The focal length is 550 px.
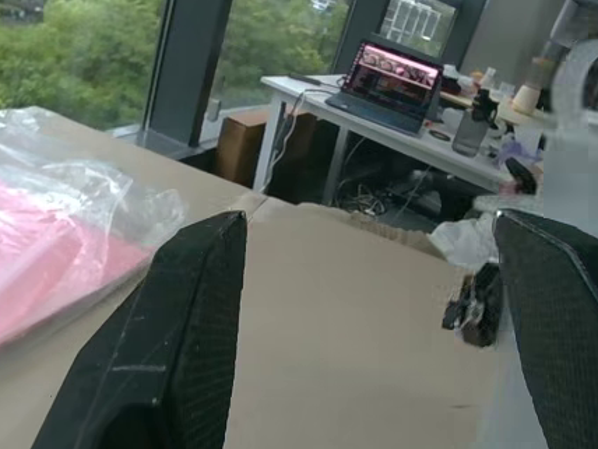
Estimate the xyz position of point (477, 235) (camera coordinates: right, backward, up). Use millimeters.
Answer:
(329, -1007, -20)

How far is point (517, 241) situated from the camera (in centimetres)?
9.6

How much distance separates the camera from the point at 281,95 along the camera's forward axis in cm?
157.0

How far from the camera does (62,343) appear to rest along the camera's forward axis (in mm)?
417

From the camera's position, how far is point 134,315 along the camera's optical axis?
0.225 ft

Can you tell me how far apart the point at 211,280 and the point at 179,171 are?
2.312 feet

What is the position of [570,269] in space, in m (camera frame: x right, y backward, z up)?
(0.037, -0.073, -0.006)

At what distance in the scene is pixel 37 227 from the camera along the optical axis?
1.632 feet

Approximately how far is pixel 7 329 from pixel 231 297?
0.36 meters

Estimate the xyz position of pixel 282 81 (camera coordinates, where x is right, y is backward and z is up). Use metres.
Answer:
(-0.042, -1.601, 0.416)

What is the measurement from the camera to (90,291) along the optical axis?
45.3 cm

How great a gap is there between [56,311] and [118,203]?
0.16 meters

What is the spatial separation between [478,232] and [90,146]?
2.214 feet

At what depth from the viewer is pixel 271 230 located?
2.238ft

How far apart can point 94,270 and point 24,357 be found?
9.8 cm

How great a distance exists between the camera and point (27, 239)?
478 mm

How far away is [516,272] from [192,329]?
59mm

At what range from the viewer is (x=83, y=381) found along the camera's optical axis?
6.3 cm
